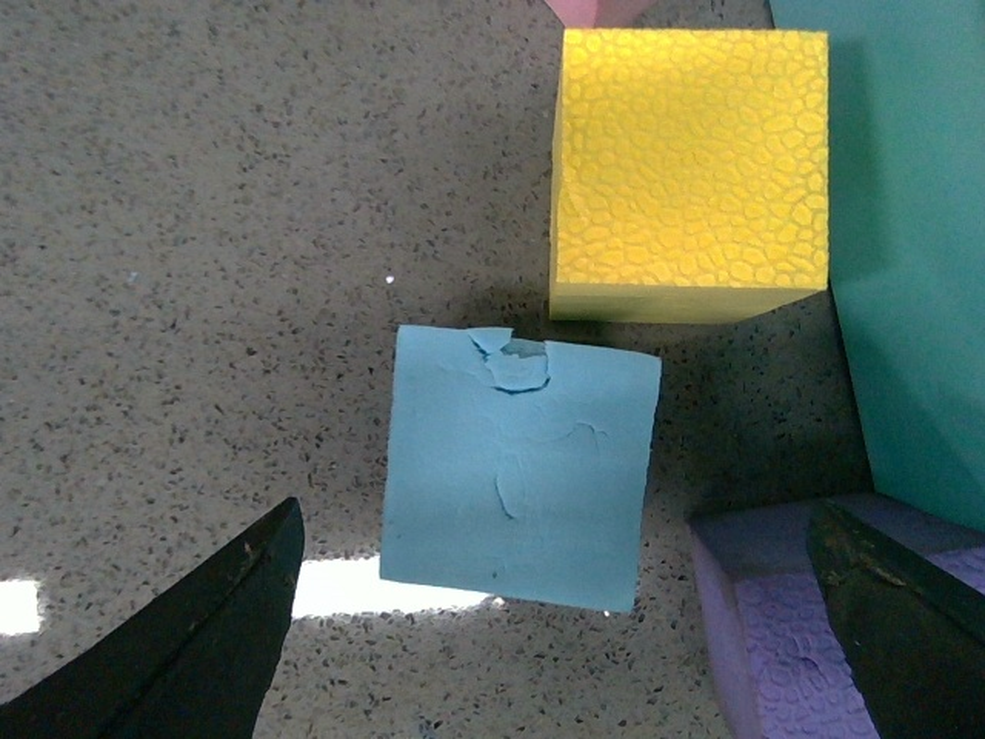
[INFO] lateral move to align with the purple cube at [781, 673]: right: 5.3 centimetres
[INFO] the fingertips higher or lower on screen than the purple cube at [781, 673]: higher
